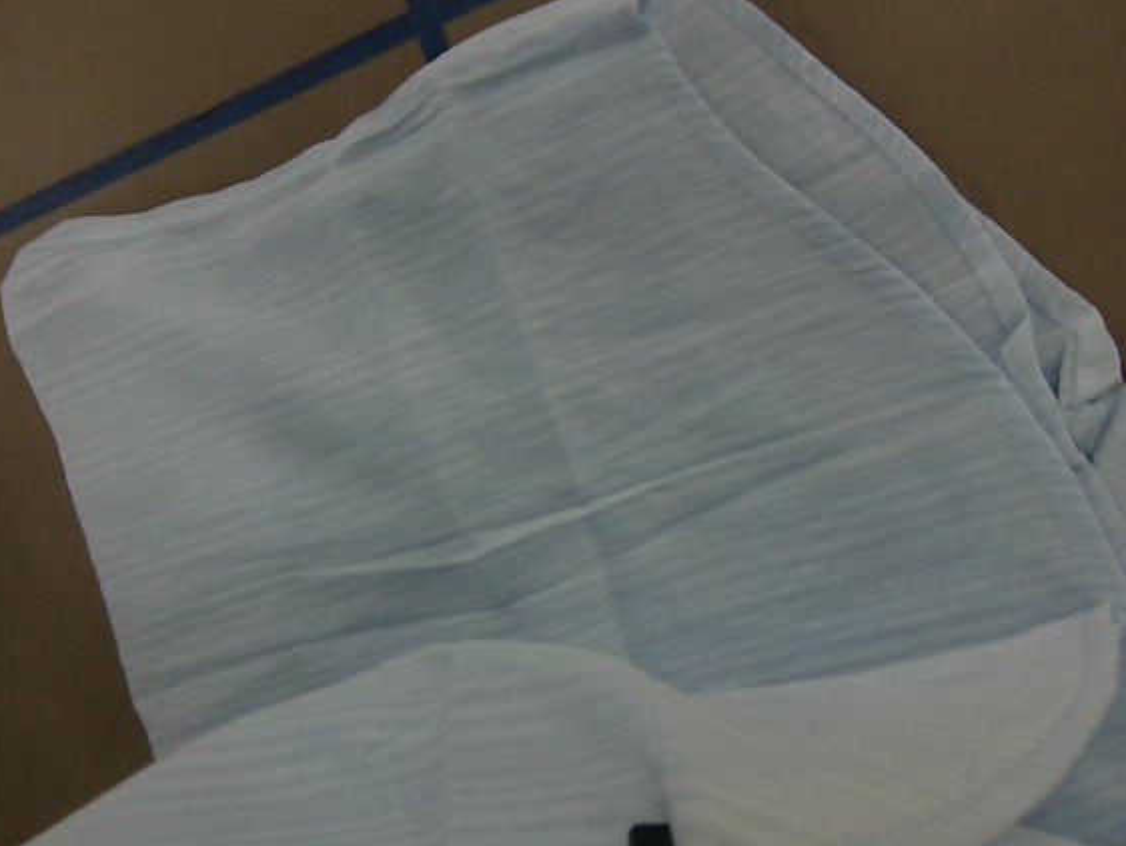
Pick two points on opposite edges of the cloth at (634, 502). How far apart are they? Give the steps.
Real span ~ 35.1 cm
Opposite edges: (130, 675), (1108, 341)
Span in pixels = sqrt((1108 - 130)**2 + (675 - 341)**2) = 1033 px
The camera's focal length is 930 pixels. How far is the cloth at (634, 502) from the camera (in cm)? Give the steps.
Depth = focal length * real span / span in pixels = 930 * 35.1 / 1033 = 31.6 cm
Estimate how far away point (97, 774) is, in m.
0.35
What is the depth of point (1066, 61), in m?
0.27
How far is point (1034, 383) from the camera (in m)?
0.27
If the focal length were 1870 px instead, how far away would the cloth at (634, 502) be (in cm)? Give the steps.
Depth = focal length * real span / span in pixels = 1870 * 35.1 / 1033 = 63.5 cm
